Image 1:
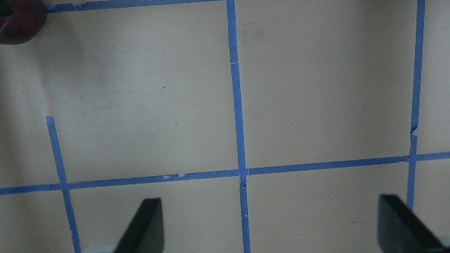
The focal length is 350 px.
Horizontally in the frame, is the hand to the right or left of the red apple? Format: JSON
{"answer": "right"}
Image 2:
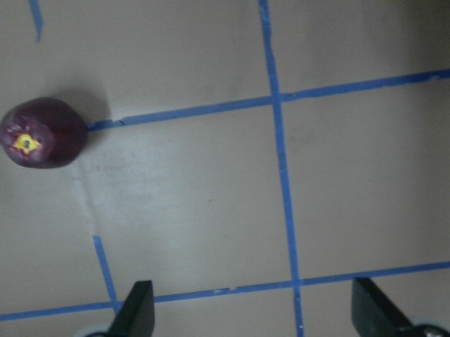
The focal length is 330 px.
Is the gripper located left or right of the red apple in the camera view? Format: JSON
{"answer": "right"}
